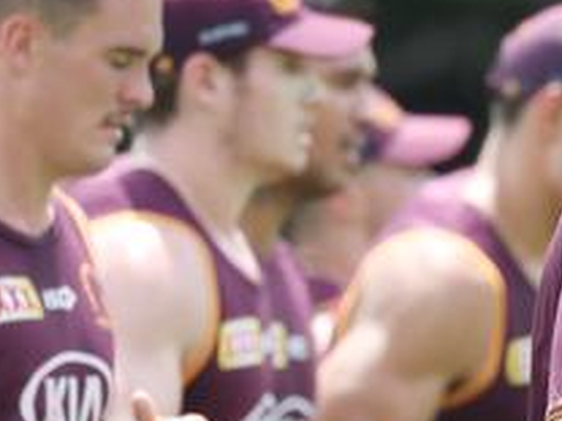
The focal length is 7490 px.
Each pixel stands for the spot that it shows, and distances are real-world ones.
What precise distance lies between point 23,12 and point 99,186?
1725 mm

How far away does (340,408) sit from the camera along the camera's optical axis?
696 inches

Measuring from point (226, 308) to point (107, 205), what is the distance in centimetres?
34

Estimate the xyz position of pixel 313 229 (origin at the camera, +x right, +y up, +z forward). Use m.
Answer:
(0.11, -0.06, 24.21)

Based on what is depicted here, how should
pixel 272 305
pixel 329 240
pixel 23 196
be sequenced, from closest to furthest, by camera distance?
1. pixel 23 196
2. pixel 272 305
3. pixel 329 240

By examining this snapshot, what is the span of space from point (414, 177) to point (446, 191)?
6753mm

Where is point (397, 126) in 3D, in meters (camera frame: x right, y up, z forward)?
(0.39, 0.28, 24.82)

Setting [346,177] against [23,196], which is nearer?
[23,196]

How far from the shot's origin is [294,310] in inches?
669

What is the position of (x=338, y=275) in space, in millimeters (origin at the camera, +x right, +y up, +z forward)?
(183, -209, 24097)

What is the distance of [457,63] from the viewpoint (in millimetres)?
42315

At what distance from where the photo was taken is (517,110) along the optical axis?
18870 mm

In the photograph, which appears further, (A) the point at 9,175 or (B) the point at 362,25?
(B) the point at 362,25

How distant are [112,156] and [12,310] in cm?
97

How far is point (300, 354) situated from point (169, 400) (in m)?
1.45

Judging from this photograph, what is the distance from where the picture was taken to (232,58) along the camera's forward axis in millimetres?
16937

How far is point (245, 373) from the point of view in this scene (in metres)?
16.1

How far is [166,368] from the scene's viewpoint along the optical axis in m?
15.5

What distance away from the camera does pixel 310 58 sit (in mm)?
17151

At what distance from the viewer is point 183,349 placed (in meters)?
15.8

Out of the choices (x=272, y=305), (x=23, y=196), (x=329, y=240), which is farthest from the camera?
(x=329, y=240)

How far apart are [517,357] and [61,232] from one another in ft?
11.2

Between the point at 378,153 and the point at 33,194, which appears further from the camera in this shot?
the point at 378,153
